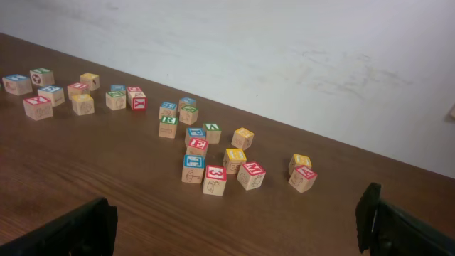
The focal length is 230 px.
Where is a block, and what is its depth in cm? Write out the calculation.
Position in the image: (215, 178)
Edges: (212, 194), (217, 166)
Size in the image = √((217 − 212)² + (194 − 166)²) = 28 px
Actual size ≈ 4.1 cm
Distance from the camera = focal length × actual size ÷ size in the image = 230 × 4.1 ÷ 28 = 33.7 cm
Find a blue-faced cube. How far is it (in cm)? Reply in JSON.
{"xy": [51, 92], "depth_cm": 44.4}
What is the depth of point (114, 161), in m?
0.356
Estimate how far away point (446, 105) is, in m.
0.511
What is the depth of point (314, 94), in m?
0.571
